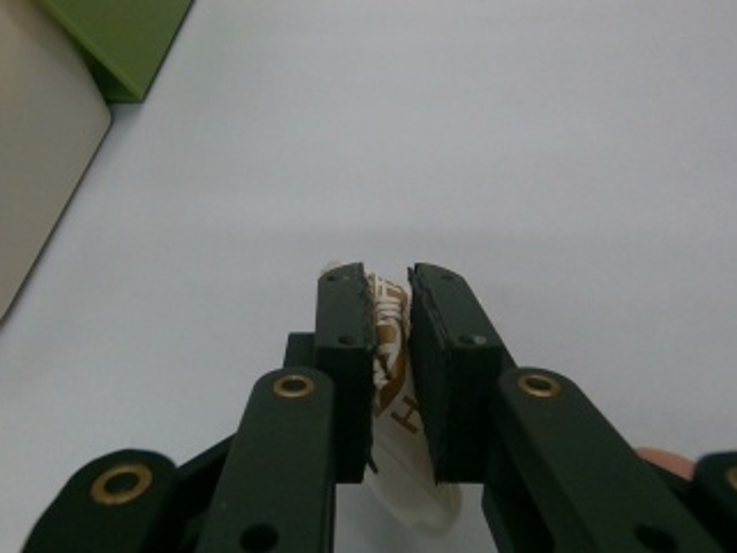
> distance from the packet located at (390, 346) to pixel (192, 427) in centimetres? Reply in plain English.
~6.8 centimeters
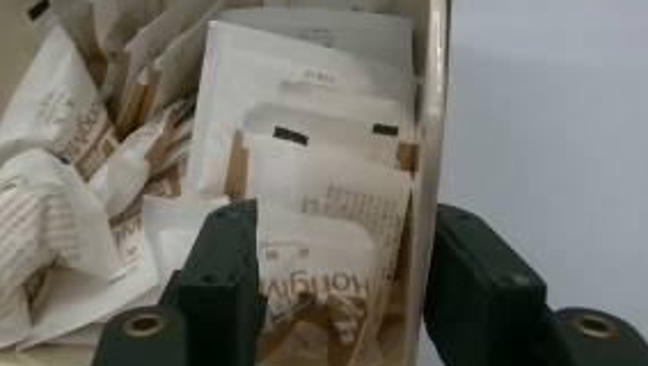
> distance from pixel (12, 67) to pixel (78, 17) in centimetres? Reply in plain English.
~2.7 centimeters
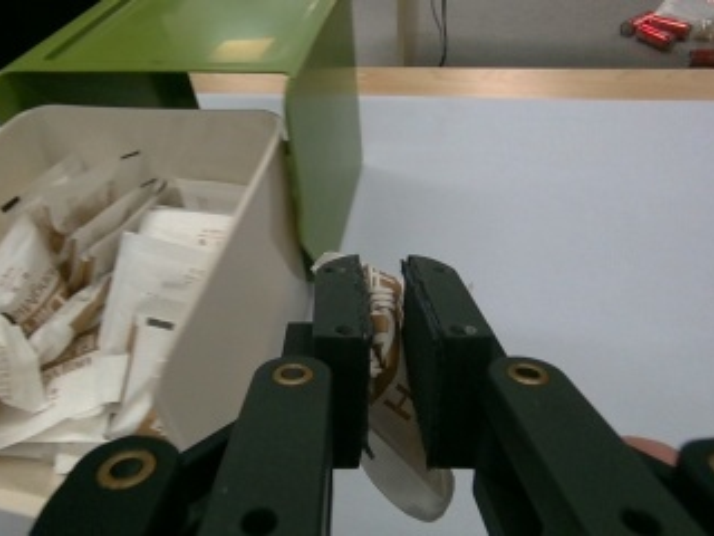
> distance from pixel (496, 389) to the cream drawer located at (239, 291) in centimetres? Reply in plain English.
~11.2 centimeters
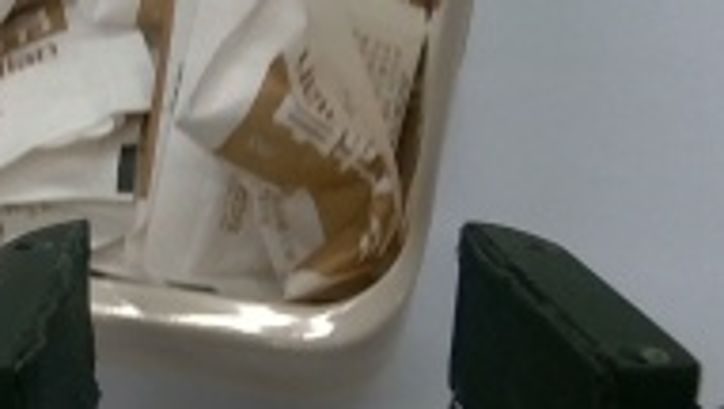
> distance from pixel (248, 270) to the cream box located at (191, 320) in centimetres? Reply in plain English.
~2.9 centimeters
